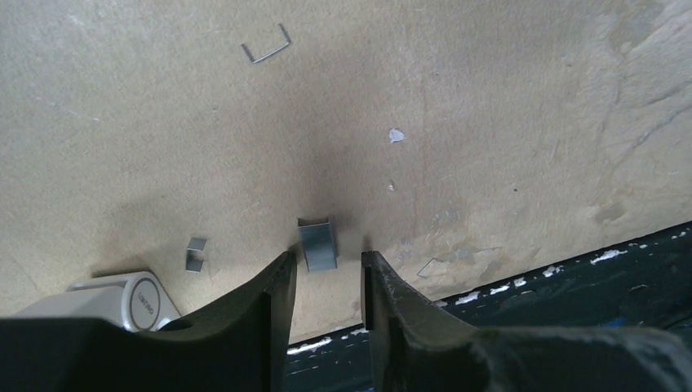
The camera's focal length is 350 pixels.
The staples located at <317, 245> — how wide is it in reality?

1.5 cm

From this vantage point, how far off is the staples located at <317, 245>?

14.6 cm

